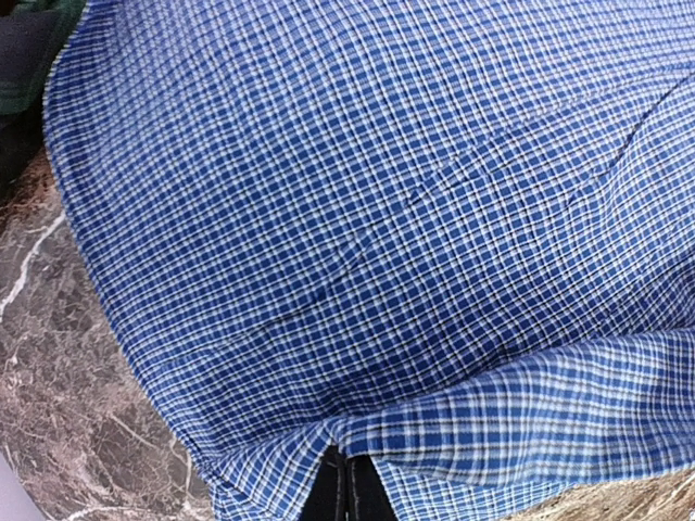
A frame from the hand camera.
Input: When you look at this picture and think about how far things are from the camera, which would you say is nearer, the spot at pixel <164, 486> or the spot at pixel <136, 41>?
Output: The spot at pixel <136, 41>
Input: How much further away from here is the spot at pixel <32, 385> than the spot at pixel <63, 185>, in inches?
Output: 1.8 inches
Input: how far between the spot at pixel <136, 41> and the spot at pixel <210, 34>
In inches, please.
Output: 1.7 inches
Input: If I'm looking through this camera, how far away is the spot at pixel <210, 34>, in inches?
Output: 5.9 inches
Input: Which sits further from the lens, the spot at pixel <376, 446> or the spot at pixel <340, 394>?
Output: The spot at pixel <340, 394>
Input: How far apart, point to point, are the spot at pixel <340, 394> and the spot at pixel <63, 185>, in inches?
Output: 6.9 inches
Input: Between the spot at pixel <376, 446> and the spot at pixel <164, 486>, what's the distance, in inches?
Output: 6.9 inches
